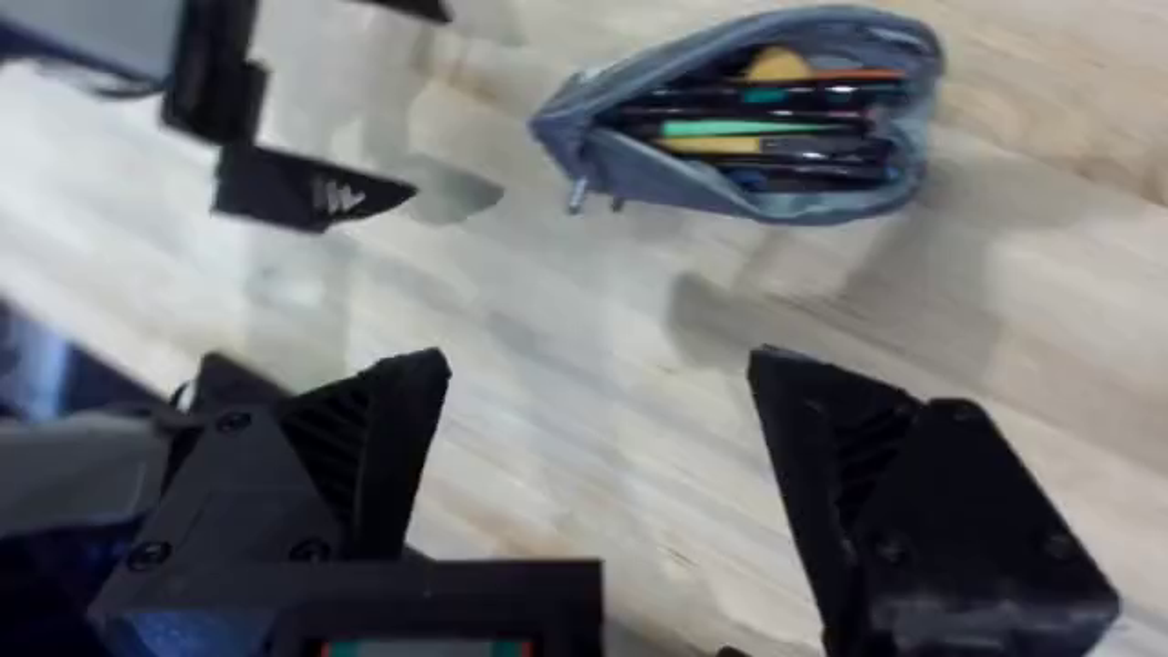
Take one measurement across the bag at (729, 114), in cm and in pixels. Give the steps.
Actual span ≈ 21.8 cm
Endpoints: (537, 114), (931, 114)
Apparent span = 931 - 537 = 394 px
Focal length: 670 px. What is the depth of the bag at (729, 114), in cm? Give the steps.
Depth = focal length · actual span / apparent span = 670 · 21.8 / 394 = 37.1 cm
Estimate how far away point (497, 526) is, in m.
0.534
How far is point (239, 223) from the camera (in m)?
0.569
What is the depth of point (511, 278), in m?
0.497
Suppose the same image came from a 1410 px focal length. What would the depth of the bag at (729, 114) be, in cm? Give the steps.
Depth = focal length · actual span / apparent span = 1410 · 21.8 / 394 = 78.0 cm
